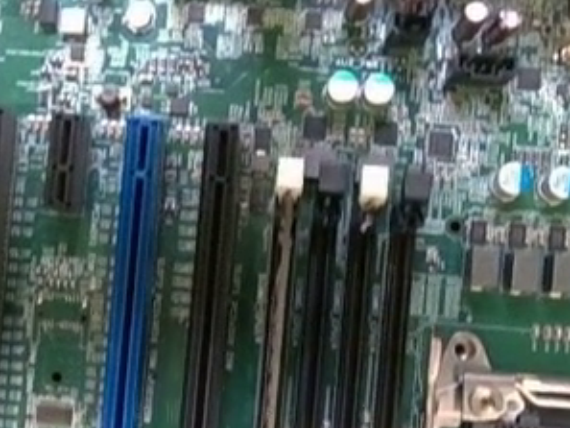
Can you measure the spot at (25,129) to the spot at (39,166), in mm? A rough figure will do. Answer: About 11 millimetres apart.
The spot at (112,102) to the spot at (540,190), how far, in mm? A rough figure will do. Answer: Around 115 millimetres, point to point.
Say whether the spot at (25,129) is located less than 110 millimetres from the camera that shot this. (yes/no) Answer: no
The spot at (540,190) — depth, in mm? A rough figure will do. Answer: About 207 millimetres.
Please give distance of the spot at (50,171) from the spot at (448,313). Use mm. A rough figure will do. Answer: They're about 110 millimetres apart.
What's the distance from my viewpoint to the spot at (112,102), in mm? A rough figure will do. Answer: Somewhere near 203 millimetres.
